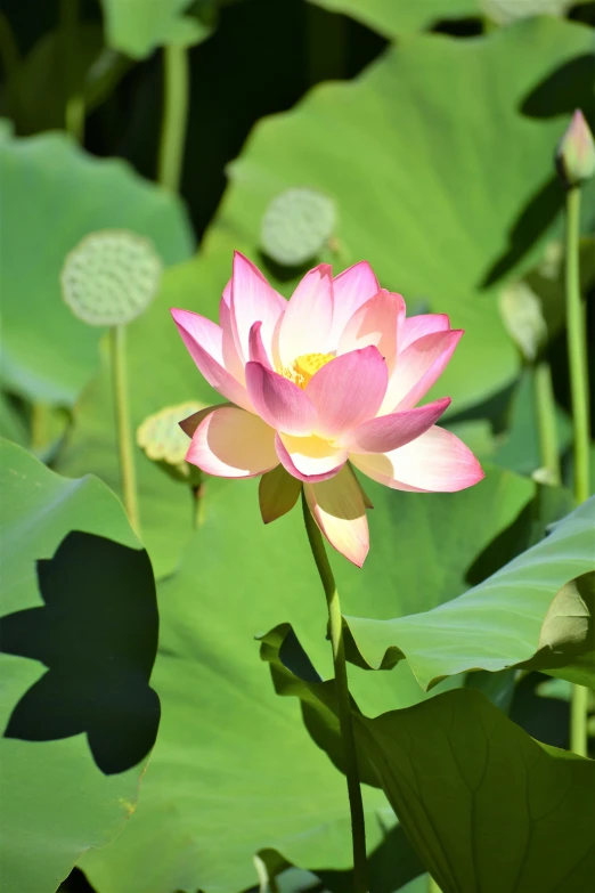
As seen in the photo, which lies farther from the camera: the flower's outer petal seen at (424, 464) or the green stem seen at (579, 423)? green stem
Width across the lotus seed pod seen at (111, 277), please. (in m) A rough figure will do. 0.1
Can you measure the green stem seen at (579, 423) to the flower's outer petal seen at (424, 464) (m)? A rough figure will do. 0.4
Where along the depth axis is the lotus seed pod seen at (111, 277), counting from the camera (m)? A rough figure will do. 1.4
